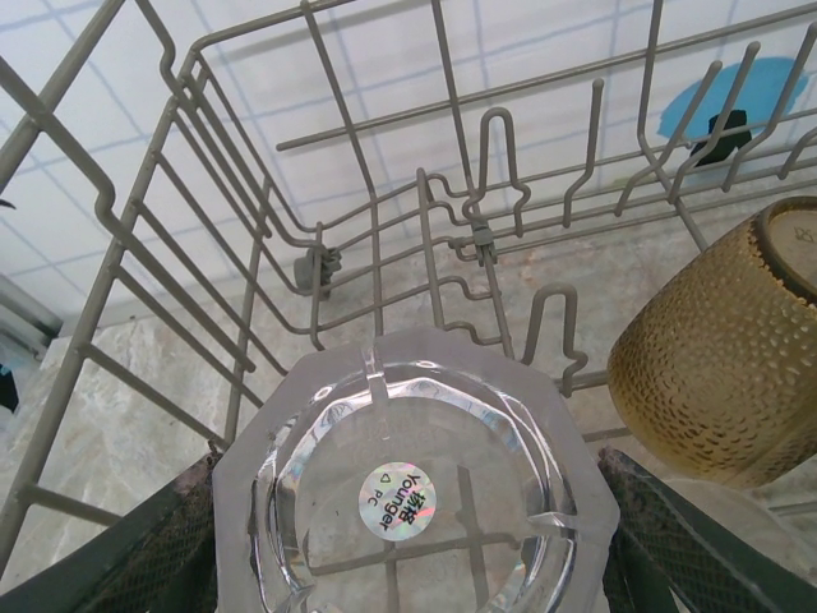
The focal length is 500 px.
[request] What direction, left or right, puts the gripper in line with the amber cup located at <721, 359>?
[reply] For the amber cup located at <721, 359>, it's right.
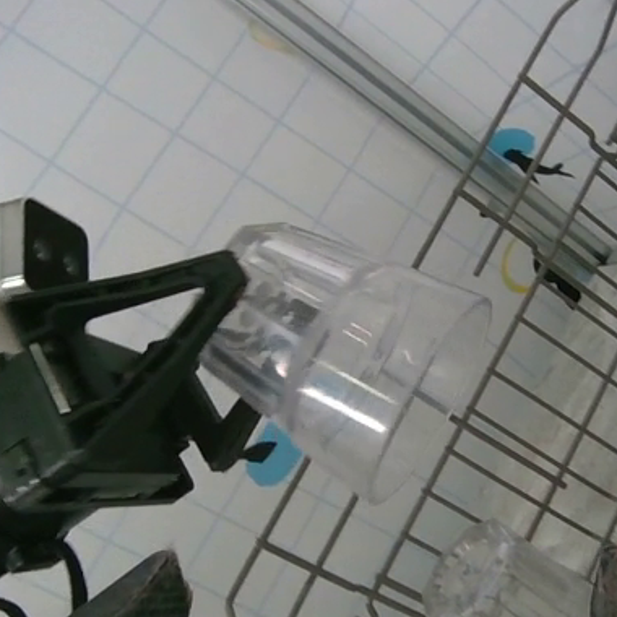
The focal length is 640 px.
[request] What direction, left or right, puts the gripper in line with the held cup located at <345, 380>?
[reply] For the held cup located at <345, 380>, it's left.
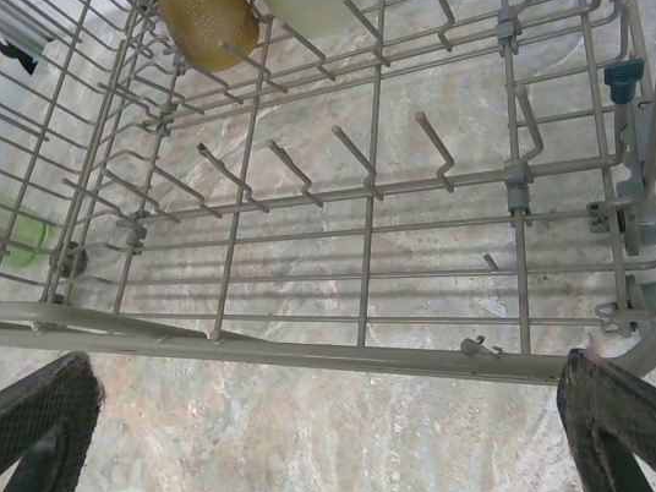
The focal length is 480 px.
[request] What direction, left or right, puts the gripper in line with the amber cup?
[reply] For the amber cup, it's left.
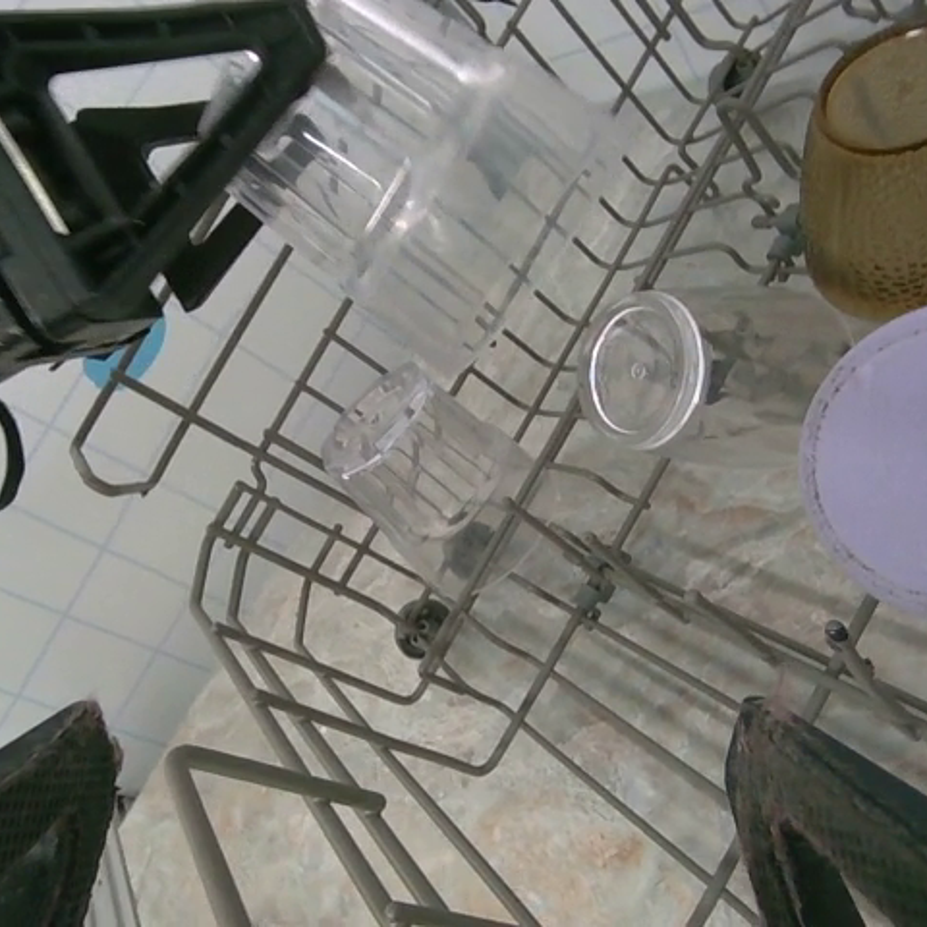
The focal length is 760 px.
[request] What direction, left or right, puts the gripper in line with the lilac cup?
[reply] For the lilac cup, it's right.
